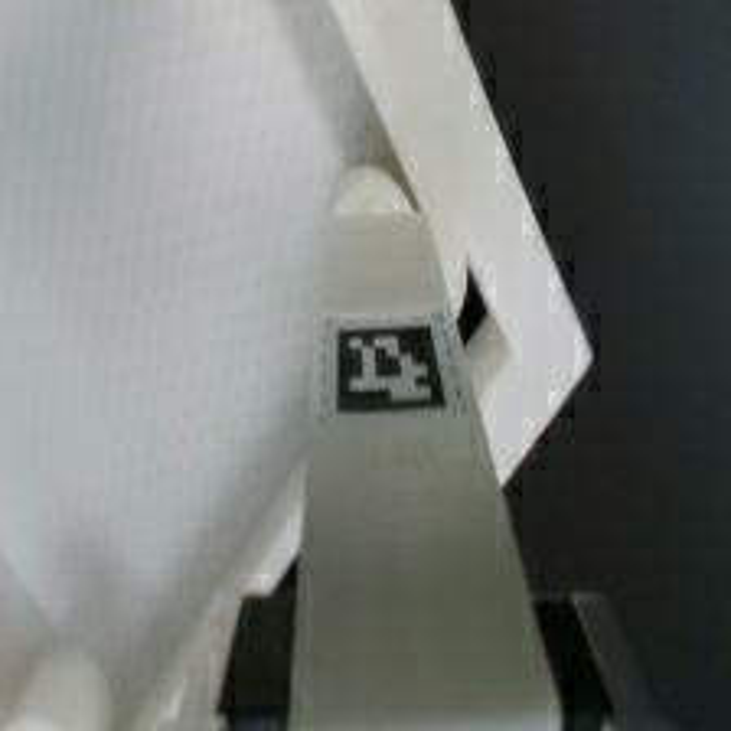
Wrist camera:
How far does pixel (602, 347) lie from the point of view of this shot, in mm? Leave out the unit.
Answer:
209
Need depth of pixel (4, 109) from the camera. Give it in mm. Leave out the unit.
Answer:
176
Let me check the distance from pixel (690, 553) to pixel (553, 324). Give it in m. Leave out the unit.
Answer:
0.109
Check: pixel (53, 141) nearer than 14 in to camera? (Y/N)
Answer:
Y
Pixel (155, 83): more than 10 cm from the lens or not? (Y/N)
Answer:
Y
